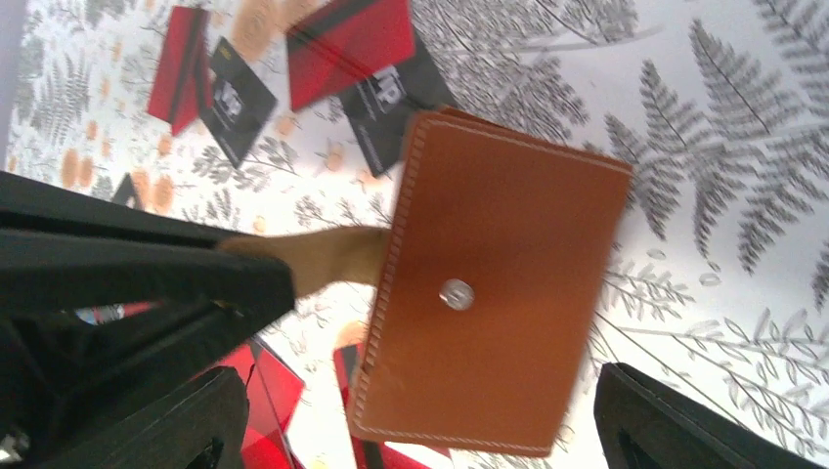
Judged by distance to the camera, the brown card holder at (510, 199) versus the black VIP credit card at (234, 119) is closer.
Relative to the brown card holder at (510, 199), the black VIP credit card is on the left in the image.
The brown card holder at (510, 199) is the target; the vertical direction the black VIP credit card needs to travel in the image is down.
